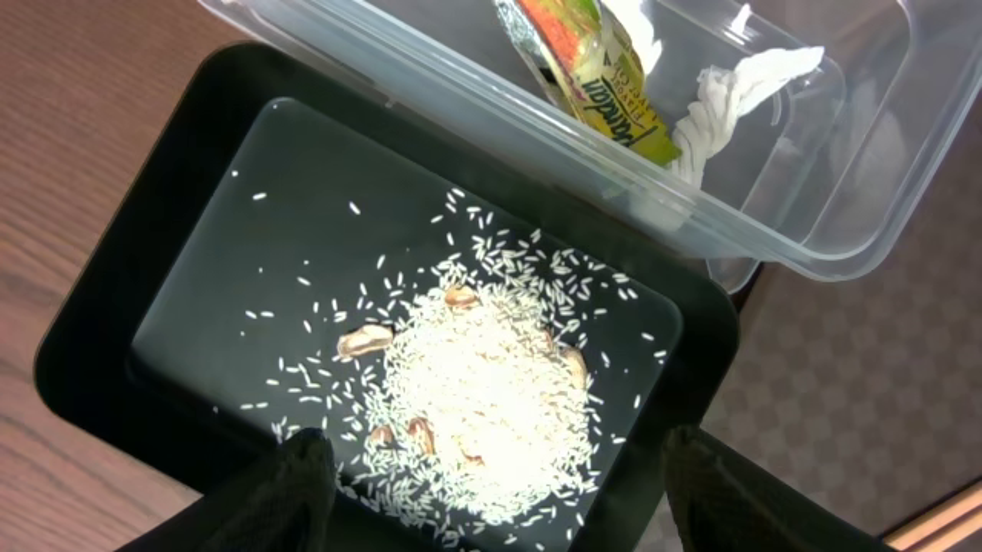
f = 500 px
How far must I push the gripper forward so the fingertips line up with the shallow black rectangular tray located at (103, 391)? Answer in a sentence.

In the pointing direction, the distance still to close between the jaws and the shallow black rectangular tray located at (103, 391) is 4.7 inches.

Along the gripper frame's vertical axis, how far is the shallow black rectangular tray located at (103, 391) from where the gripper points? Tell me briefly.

Shift 3.3 inches down.

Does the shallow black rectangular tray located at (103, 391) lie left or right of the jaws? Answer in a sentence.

From the hand's current position, the shallow black rectangular tray located at (103, 391) is to the left.

